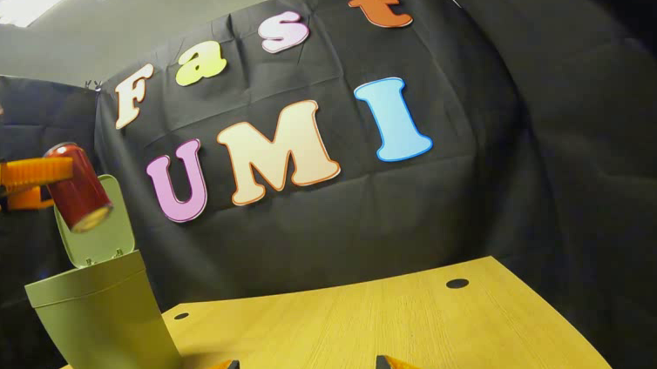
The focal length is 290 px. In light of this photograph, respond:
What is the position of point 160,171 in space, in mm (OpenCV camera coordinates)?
(-655, -98, 1014)

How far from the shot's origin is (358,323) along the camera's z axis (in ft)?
1.655

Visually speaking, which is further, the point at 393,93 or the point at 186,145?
the point at 186,145

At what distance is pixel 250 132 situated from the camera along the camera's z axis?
0.928 m

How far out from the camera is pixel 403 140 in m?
0.809

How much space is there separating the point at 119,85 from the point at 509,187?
1.735 metres

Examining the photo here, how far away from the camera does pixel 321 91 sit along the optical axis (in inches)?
35.15

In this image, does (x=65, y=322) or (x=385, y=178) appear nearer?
(x=65, y=322)

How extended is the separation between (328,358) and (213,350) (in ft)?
0.941

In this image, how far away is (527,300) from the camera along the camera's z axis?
0.407 meters

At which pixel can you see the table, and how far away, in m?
(356, 329), 0.478 m

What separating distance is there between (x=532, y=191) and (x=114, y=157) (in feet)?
5.302

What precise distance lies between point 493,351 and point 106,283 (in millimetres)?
581

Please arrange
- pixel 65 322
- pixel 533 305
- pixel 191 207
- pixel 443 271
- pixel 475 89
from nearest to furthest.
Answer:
pixel 65 322
pixel 533 305
pixel 443 271
pixel 475 89
pixel 191 207

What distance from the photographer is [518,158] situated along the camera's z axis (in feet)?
2.425

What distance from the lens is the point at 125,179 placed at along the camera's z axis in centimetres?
105.2

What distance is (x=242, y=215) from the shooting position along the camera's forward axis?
907 millimetres

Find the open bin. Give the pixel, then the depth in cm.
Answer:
[104, 329], 26.6 cm

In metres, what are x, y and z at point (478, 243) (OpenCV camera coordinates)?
(0.437, 0.161, 0.734)
